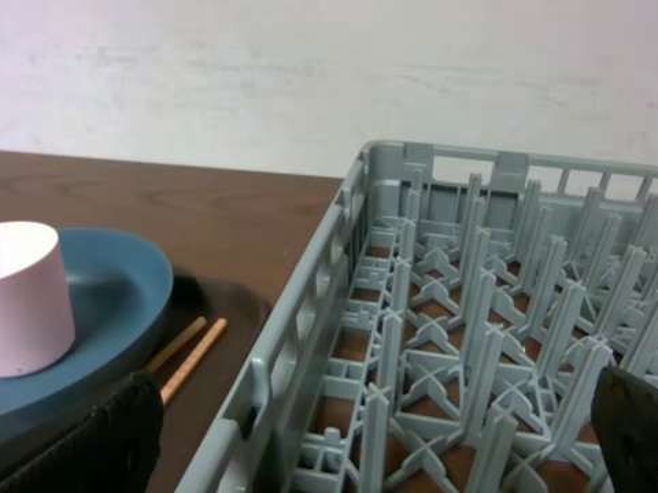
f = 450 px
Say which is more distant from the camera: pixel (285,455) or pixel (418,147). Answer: pixel (418,147)
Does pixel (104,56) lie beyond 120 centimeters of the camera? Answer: no
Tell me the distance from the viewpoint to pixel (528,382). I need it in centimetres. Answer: around 29.1 centimeters
